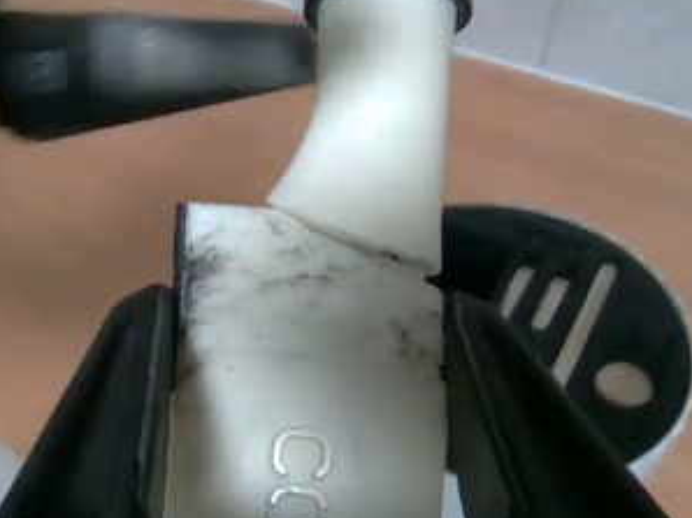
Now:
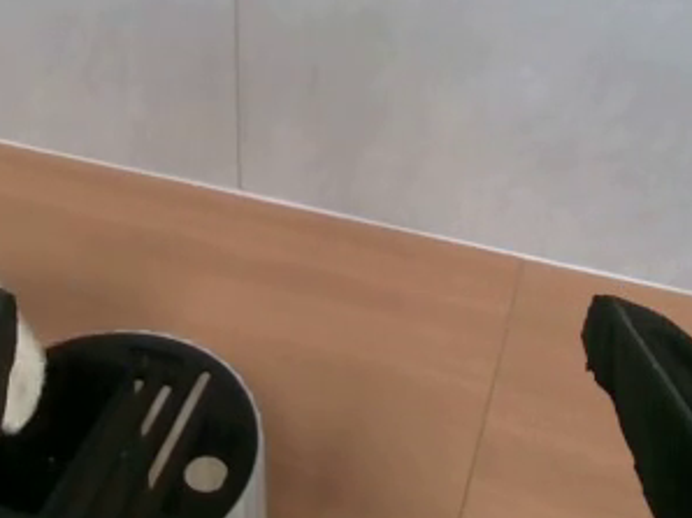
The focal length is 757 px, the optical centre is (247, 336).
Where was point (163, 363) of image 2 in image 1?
[559, 248]
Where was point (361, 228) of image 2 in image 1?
[690, 126]
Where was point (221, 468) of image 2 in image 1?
[643, 379]
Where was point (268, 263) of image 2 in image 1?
[571, 158]
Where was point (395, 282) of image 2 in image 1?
out of view
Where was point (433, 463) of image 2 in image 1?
out of view
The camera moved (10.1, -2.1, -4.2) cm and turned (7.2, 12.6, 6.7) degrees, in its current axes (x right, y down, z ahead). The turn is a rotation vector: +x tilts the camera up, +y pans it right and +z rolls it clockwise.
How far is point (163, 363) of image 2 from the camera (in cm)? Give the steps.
Same point in image 1: (559, 248)
Lens distortion: small
Without the rotation = (559, 248) rotated by (-7.2, -12.6, -6.7) degrees = (370, 322)
Disparity in x = 370 − 163 = 207 px
Pixels from centre = 370 − 247 = 123 px
Depth = (focal length × move right − pixels from centre × move ahead) ÷ disparity = (757 × 10.1 − 123 × (-4.2)) ÷ 207 = (7645.7 − (-516.6)) ÷ 207 = 8162.3 ÷ 207 = 39.4 cm
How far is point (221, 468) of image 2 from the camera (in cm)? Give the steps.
Same point in image 1: (643, 379)
Lens distortion: small
Without the rotation = (643, 379) rotated by (-7.2, -12.6, -6.7) degrees = (461, 434)
Disparity in x = 461 − 221 = 240 px
Pixels from centre = 461 − 247 = 214 px
Depth = (focal length × move right − pixels from centre × move ahead) ÷ disparity = (757 × 10.1 − 214 × (-4.2)) ÷ 240 = (7645.7 − (-898.8)) ÷ 240 = 8544.5 ÷ 240 = 35.6 cm
